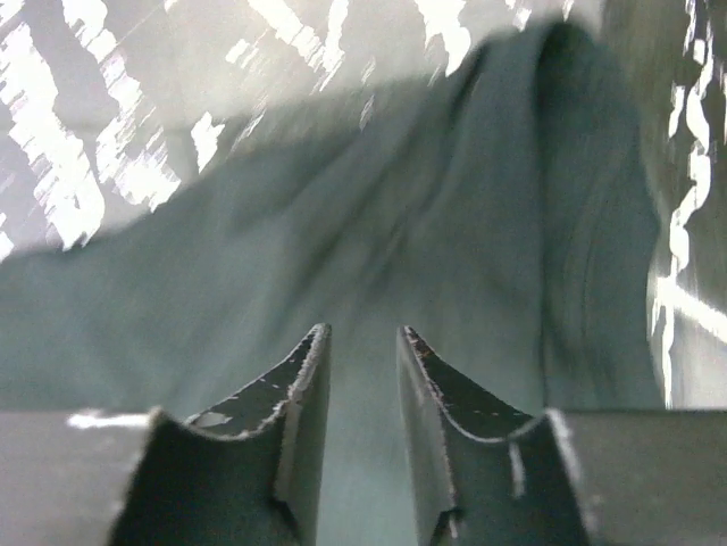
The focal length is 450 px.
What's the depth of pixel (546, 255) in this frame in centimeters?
Roughly 15.9 cm.
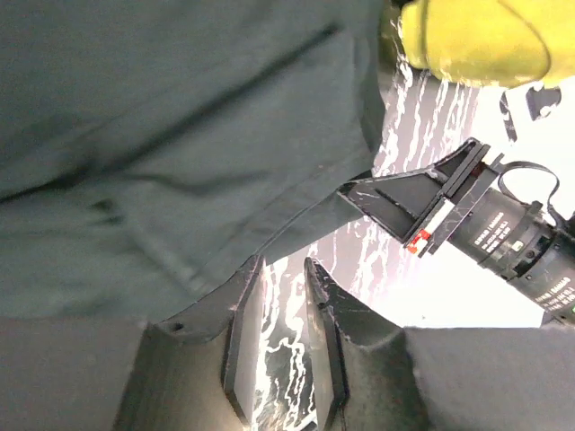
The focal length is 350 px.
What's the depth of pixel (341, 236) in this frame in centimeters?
Roughly 37.8 cm.
